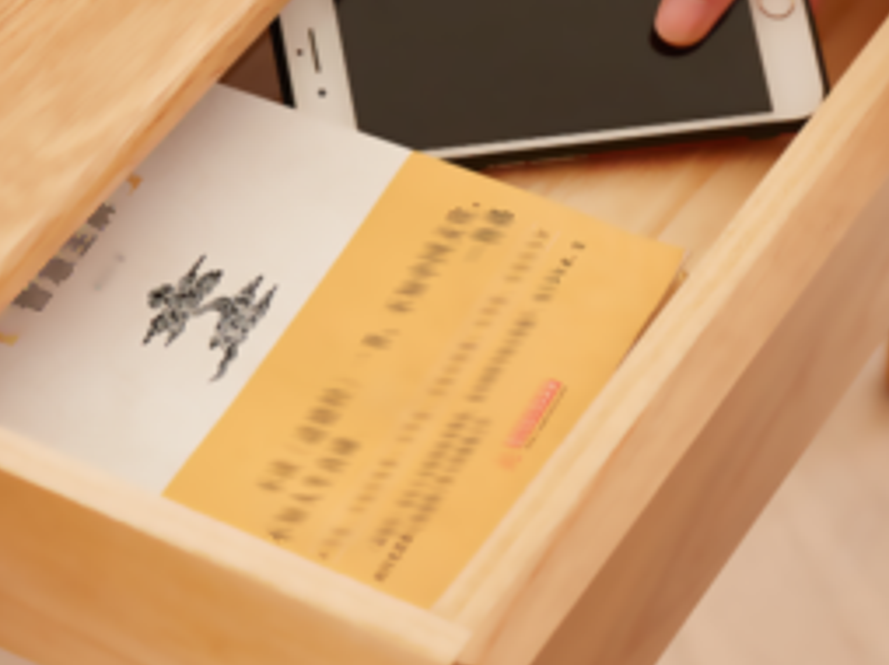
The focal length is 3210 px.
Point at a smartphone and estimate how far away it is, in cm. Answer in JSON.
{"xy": [547, 33], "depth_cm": 87.1}
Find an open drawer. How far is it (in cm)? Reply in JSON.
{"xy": [631, 460], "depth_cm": 74.1}
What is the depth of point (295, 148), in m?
0.84
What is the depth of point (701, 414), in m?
0.75
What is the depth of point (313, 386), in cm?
79.3
